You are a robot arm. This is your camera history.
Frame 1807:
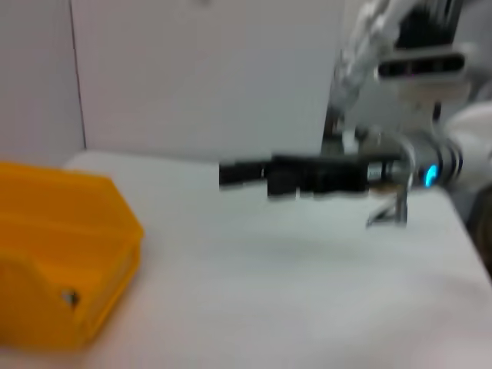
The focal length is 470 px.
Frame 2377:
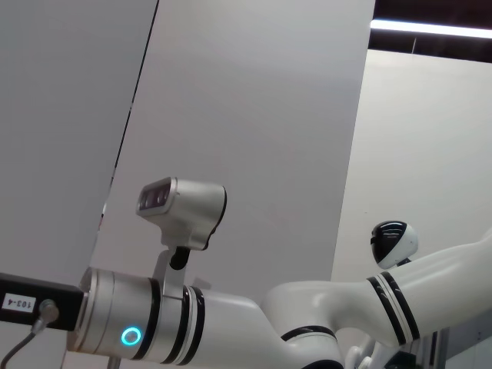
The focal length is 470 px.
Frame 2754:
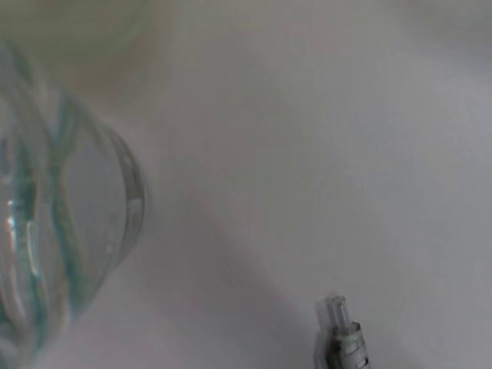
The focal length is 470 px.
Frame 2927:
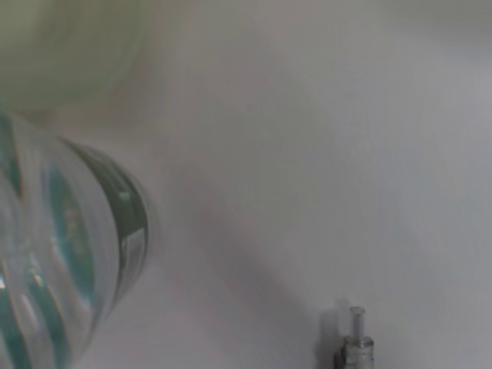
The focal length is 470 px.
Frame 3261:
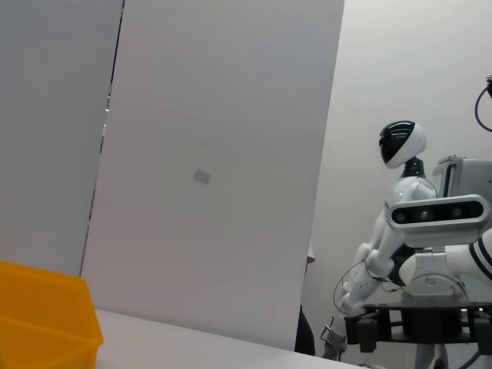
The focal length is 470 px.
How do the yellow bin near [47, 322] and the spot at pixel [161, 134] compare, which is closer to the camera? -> the yellow bin near [47, 322]
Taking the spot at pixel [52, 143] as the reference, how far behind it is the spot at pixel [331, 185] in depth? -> approx. 74.4 inches
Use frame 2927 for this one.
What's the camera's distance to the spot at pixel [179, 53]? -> approx. 7.9 inches
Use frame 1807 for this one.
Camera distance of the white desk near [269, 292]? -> approx. 19.7 inches
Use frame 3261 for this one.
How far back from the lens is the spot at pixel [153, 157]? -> approx. 33.7 inches
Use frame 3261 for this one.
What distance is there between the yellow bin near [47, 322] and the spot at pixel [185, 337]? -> approx. 11.3 inches
